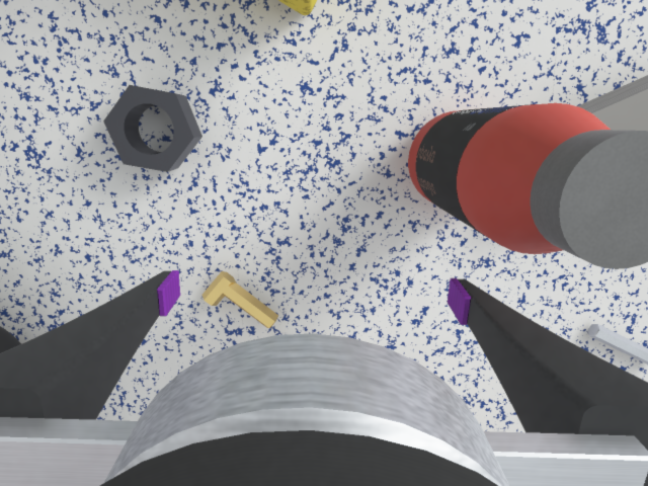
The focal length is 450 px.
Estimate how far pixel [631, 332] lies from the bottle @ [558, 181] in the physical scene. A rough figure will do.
18 cm
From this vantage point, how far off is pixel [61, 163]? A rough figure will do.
20 cm
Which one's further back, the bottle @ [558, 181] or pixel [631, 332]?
pixel [631, 332]
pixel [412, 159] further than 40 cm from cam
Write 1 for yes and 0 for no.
0
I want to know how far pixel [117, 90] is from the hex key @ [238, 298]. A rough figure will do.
11 cm
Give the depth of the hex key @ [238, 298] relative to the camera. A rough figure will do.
21 cm
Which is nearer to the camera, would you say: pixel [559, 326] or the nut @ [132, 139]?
the nut @ [132, 139]
